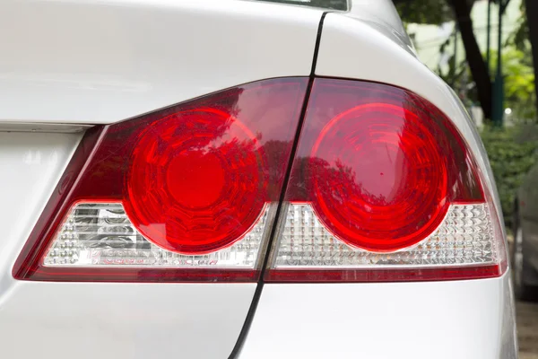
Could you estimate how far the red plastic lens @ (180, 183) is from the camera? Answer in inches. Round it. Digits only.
41
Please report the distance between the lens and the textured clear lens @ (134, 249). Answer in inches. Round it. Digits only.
41
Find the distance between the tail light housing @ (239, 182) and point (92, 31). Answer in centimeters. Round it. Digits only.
19
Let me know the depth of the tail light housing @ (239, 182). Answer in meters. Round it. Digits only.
1.06
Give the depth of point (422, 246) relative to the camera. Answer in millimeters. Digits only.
1075
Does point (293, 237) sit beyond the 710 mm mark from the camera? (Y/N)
Y
